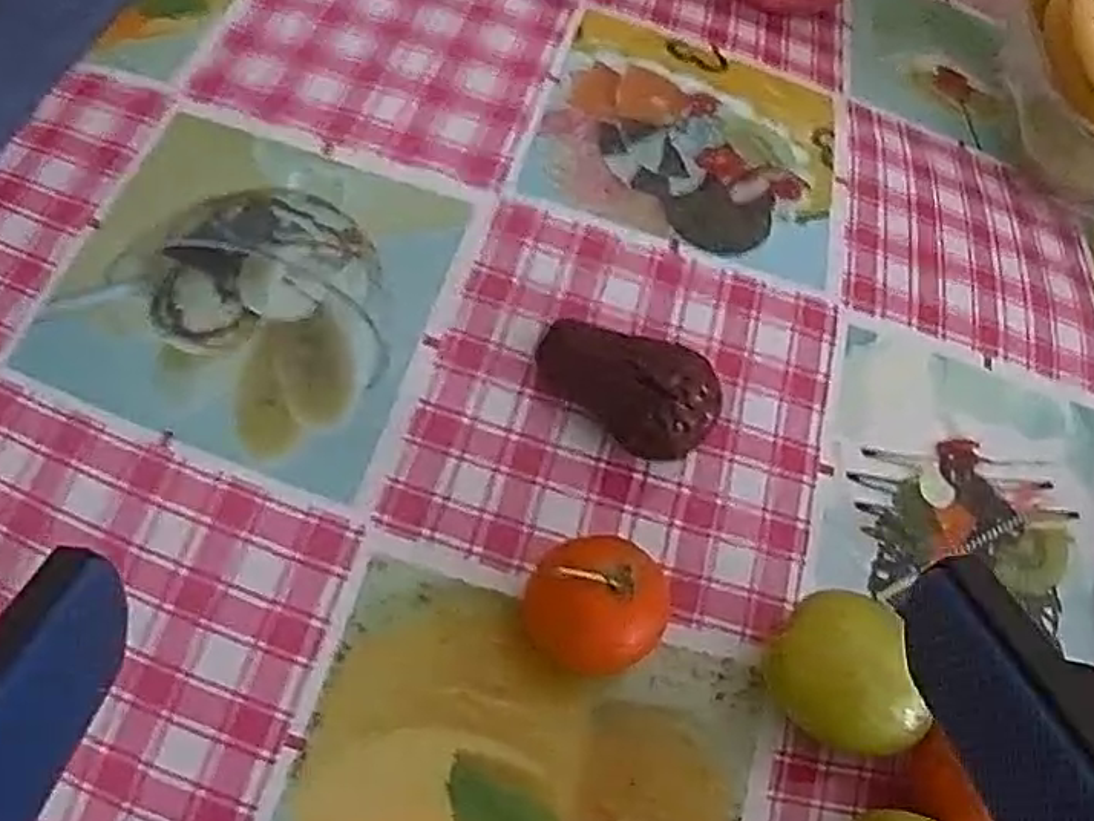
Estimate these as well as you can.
The maximum extent of the dark fruit at <648, 392> is roughly 5.5 centimetres.
The dark fruit at <648, 392> is roughly 3.0 centimetres across.
The real-world distance between the tangerine at <598, 601> and the dark fruit at <648, 392> is approximately 6.3 centimetres.
Looking at the dark fruit at <648, 392> and the tangerine at <598, 601>, the camera sits closer to the tangerine.
The tangerine at <598, 601> measures 3.6 centimetres across.
